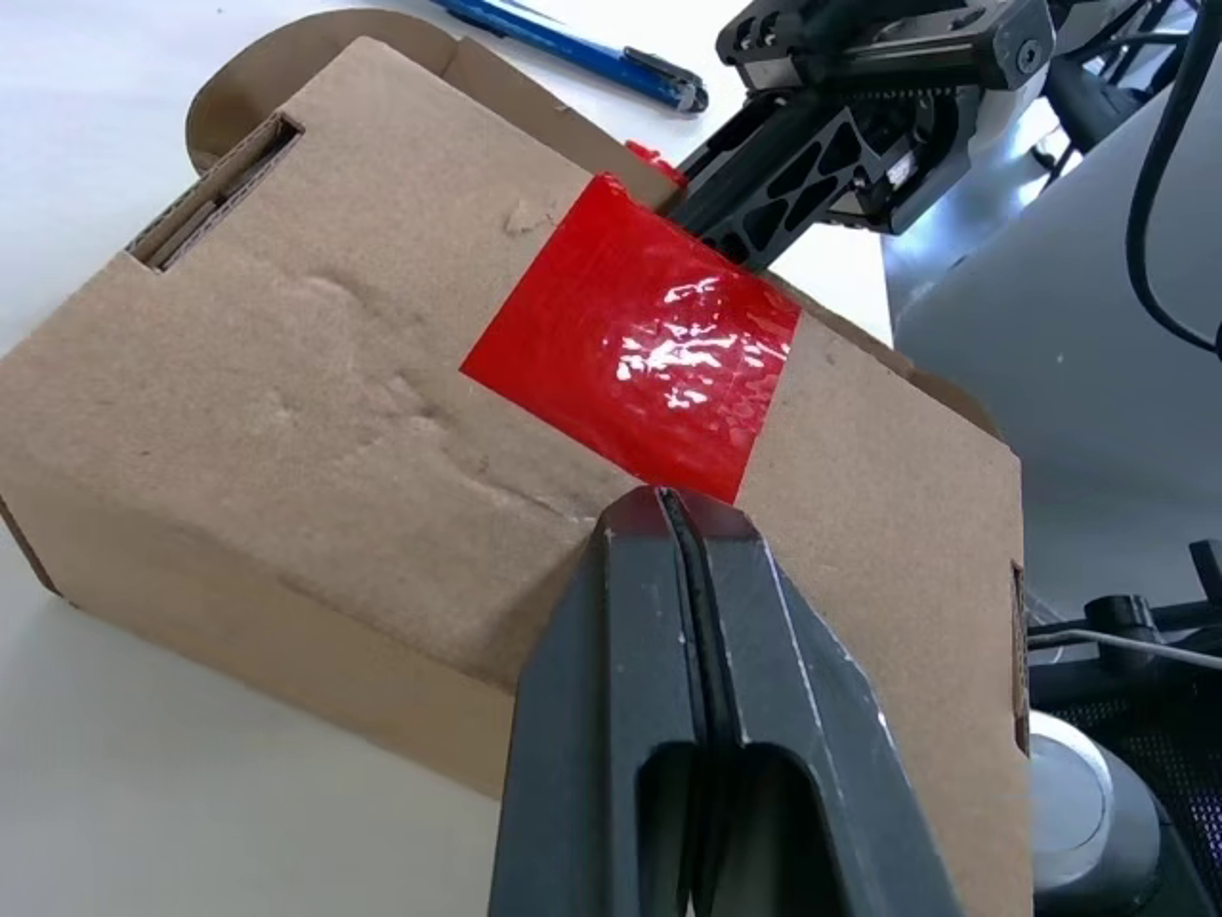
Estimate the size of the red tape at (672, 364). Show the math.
Real size ≈ 4.5 cm
Edges: (530, 270), (763, 425)
Size in the image = √((763 − 530)² + (425 − 270)²) = 280 px
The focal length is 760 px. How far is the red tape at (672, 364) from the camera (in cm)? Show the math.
Distance from the camera = focal length × real size ÷ size in the image = 760 × 4.5 ÷ 280 = 12.2 cm
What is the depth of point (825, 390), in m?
0.135
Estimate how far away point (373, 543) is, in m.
0.091
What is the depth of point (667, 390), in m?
0.120
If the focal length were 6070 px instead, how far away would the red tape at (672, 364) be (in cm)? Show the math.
Distance from the camera = focal length × real size ÷ size in the image = 6070 × 4.5 ÷ 280 = 97.6 cm
